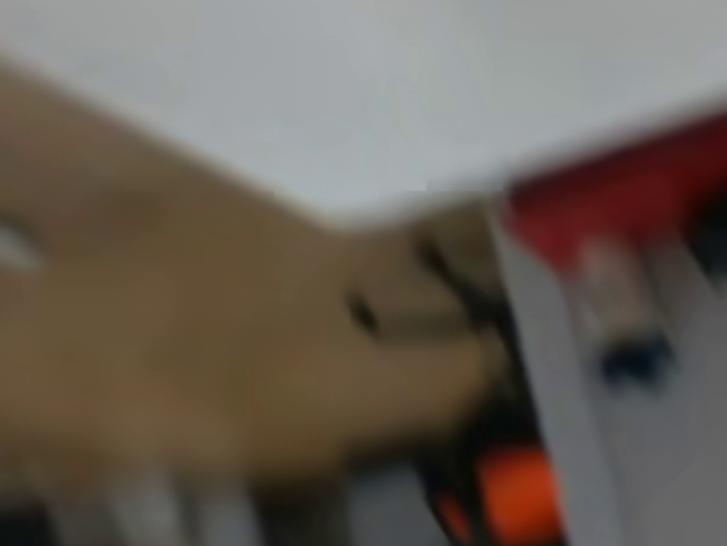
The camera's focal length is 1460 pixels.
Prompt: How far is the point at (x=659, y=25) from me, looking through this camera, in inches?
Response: It's 24.9 inches away.

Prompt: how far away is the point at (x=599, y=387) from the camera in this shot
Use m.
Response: The depth is 1.698 metres.

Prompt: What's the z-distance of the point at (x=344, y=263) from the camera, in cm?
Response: Looks like 253.8 centimetres.

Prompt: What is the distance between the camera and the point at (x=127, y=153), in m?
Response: 1.996 metres.

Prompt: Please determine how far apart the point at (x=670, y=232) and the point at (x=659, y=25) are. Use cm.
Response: I get 103.6 centimetres.

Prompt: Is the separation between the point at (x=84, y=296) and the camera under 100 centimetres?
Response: nope

